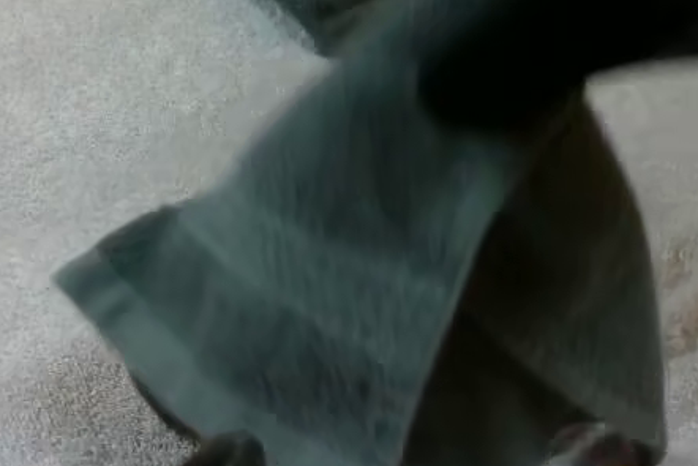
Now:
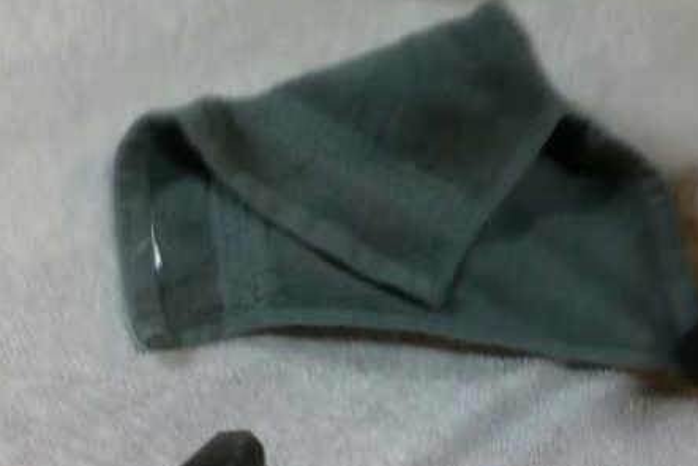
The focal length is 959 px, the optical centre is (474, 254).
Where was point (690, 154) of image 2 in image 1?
[691, 213]
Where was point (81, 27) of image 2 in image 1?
[106, 114]
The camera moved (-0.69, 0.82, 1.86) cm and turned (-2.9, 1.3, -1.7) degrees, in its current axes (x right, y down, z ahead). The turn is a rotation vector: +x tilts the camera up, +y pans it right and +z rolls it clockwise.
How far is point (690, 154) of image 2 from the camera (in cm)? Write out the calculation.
In image 1: (691, 213)
Lens distortion: small
With the camera's turn undone = (691, 213) rotated by (2.9, -1.3, 1.7) degrees = (671, 171)
Shift in x = 671 - 690 = -19 px
Pixels from centre = 671 - 474 = 197 px
Depth = (focal length × move right - pixels from centre × move ahead) / shift = (959 × (-0.69) - 197 × 1.86) / (-19) = (-661.71 - 366.42) / (-19) = -1028.13 / (-19) = 54.1 cm
